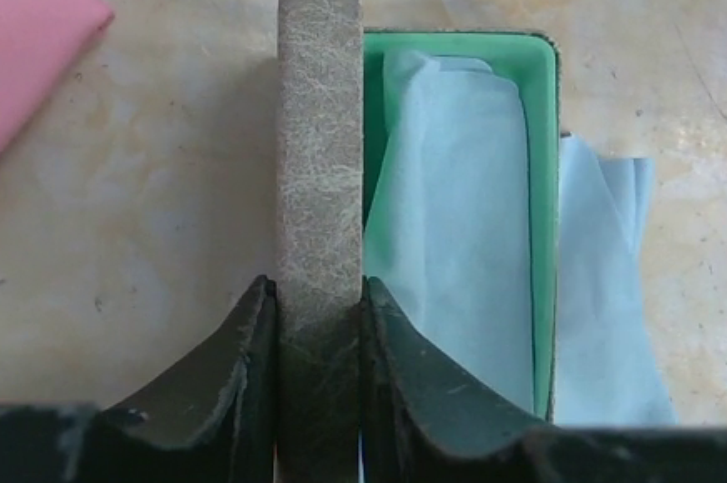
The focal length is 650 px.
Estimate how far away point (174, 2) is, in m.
0.200
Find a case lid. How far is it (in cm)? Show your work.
Location: (319, 112)
Edge pixels: (277, 277), (360, 277)
Size in pixels = 360 - 277 = 83 px
Physical size ≈ 1.6 cm
Distance from the camera = focal length · physical size / size in pixels = 650 · 1.6 / 83 = 12.5 cm
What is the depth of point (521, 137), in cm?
19.9
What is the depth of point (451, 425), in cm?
7.1
